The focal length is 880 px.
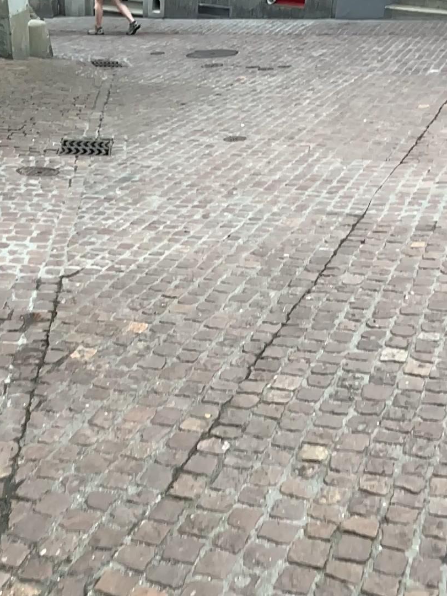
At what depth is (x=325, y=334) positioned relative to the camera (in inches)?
138

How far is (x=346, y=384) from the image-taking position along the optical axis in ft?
10.2

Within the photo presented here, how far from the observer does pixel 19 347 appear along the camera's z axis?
11.4ft

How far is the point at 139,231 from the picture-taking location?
474 cm

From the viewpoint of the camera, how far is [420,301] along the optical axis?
12.4 feet

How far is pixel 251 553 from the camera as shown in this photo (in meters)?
2.29

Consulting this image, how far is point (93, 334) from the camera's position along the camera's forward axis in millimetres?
3594

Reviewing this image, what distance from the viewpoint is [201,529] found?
94.3 inches

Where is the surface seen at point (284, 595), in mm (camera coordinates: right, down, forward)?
(147, 721, 2141)

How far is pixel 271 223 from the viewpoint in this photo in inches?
189

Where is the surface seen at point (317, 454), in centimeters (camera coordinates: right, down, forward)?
(29, 48, 270)

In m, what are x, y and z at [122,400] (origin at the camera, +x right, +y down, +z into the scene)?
(-0.35, 0.36, 3.08)

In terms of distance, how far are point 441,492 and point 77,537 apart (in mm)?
1022
